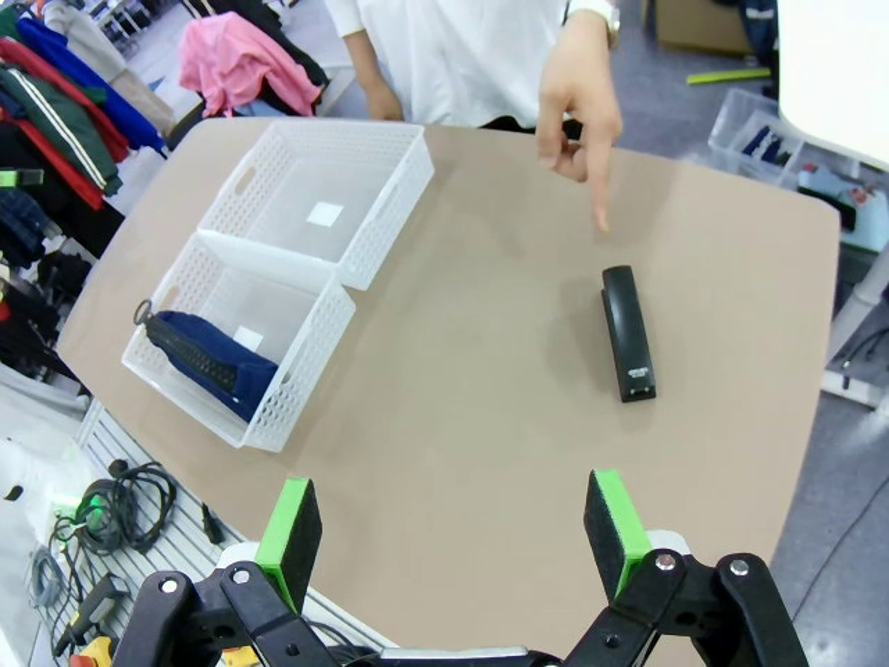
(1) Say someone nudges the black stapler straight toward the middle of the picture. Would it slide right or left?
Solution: Left.
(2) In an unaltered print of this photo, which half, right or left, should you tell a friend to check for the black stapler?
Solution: Right.
